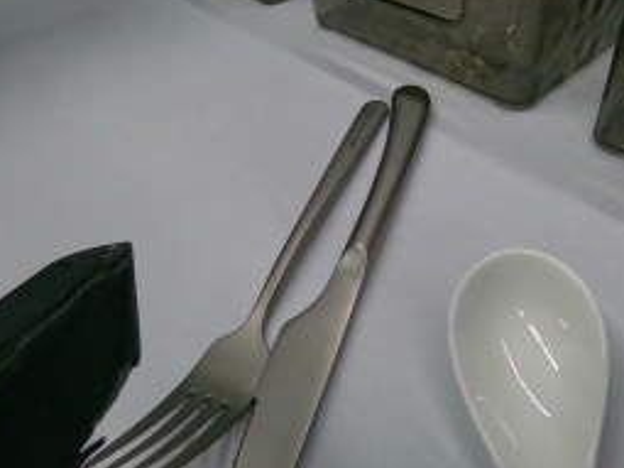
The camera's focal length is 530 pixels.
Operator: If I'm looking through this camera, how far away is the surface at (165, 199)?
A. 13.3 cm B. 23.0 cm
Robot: B
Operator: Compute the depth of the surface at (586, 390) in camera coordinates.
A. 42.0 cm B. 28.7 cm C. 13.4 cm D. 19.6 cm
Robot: C
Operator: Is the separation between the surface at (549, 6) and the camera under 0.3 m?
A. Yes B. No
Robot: A
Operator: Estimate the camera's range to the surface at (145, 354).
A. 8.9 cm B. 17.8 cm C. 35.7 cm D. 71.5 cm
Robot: B
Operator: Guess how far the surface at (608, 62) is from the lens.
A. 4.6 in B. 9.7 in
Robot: B
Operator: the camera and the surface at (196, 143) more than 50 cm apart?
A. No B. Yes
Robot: A
